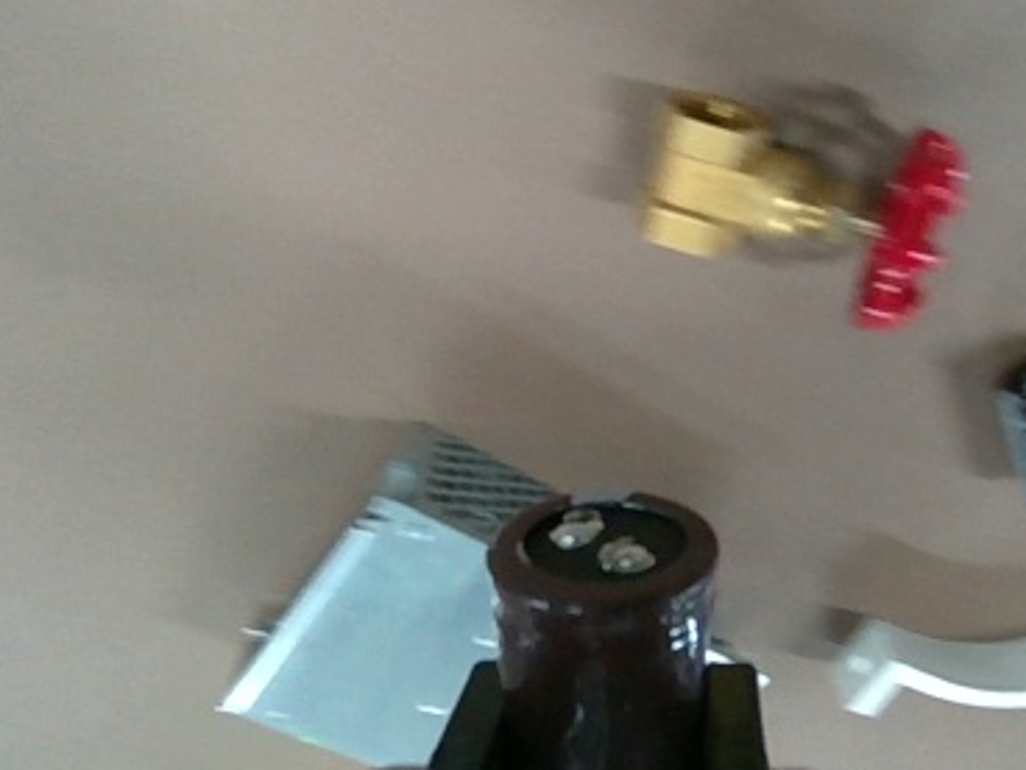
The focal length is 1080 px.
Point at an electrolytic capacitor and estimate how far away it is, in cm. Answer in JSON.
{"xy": [606, 735], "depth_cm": 13.1}
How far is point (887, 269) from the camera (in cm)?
25.4
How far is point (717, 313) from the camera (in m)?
0.31
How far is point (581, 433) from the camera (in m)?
0.33
